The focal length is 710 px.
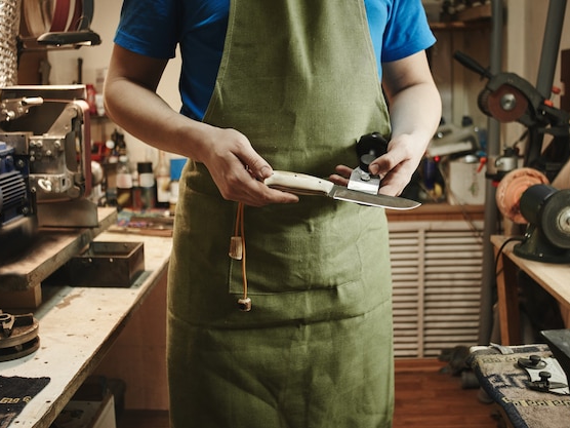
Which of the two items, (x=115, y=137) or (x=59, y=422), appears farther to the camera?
(x=115, y=137)

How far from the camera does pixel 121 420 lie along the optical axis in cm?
297

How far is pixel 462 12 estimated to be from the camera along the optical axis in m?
3.70

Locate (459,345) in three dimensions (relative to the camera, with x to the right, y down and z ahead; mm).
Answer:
(894, 671, 3646)

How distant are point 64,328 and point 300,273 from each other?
650mm

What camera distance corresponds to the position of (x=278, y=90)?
1.24 metres

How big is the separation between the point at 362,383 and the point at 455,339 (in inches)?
95.1

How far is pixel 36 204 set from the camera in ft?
6.07

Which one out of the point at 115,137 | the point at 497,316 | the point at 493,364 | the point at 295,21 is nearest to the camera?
the point at 295,21

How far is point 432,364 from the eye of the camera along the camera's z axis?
367cm

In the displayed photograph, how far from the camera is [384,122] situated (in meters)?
1.35

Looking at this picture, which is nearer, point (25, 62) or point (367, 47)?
point (367, 47)

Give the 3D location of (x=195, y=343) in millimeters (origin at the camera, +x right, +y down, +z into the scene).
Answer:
(-170, 245, 1346)

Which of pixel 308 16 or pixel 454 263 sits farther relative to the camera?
pixel 454 263

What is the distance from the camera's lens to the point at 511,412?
1.51 meters

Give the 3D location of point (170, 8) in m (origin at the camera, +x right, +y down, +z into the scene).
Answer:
(-0.20, -0.36, 1.24)

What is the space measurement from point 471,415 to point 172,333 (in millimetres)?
2185

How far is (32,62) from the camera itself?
3346 mm

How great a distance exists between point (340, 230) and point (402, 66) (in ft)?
1.21

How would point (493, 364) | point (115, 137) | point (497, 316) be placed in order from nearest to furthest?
point (493, 364)
point (497, 316)
point (115, 137)

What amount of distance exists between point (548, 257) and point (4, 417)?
1.76 m

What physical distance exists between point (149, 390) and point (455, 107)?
2.27 metres

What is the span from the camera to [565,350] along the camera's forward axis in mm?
1160
